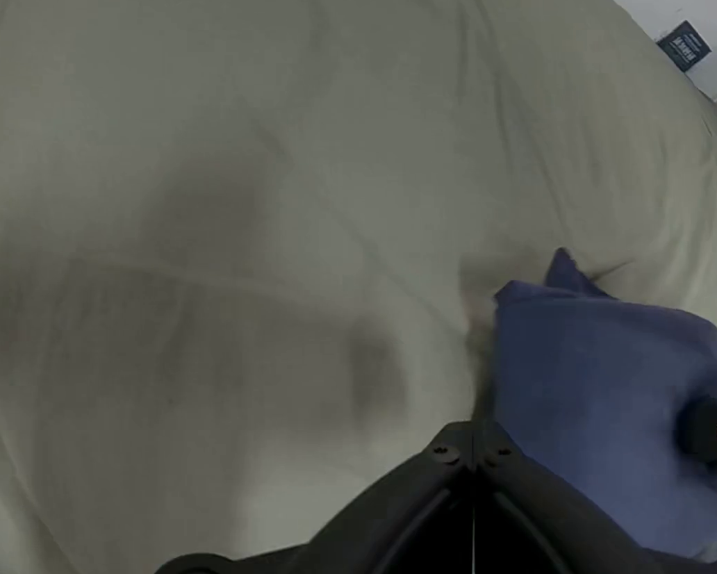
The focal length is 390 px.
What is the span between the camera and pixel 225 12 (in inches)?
5.55

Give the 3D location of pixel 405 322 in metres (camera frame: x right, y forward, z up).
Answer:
(0.018, 0.151, -0.014)

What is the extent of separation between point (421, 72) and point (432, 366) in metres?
0.15

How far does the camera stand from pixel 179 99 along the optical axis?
127mm

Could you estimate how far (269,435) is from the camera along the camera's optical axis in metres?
0.12

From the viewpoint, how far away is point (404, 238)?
0.16 metres

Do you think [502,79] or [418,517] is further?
[502,79]

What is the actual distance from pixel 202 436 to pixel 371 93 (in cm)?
15.3

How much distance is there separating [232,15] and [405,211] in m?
0.12

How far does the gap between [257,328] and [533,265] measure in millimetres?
147

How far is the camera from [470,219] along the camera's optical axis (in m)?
0.18

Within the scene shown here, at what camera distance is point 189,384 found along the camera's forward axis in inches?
4.39

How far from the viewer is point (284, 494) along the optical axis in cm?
11.4

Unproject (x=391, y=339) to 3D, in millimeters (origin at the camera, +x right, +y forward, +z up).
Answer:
(12, 146, -19)

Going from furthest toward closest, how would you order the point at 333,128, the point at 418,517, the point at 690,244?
the point at 690,244, the point at 333,128, the point at 418,517

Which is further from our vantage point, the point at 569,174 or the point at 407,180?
the point at 569,174

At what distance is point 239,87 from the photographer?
0.457 ft

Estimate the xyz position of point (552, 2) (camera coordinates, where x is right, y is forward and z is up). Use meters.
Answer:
(0.189, 0.314, 0.311)

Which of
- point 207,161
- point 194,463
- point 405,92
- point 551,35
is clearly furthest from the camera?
point 551,35

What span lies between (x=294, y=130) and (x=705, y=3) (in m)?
1.34

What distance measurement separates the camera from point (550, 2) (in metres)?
0.31

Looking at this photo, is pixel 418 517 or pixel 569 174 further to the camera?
pixel 569 174
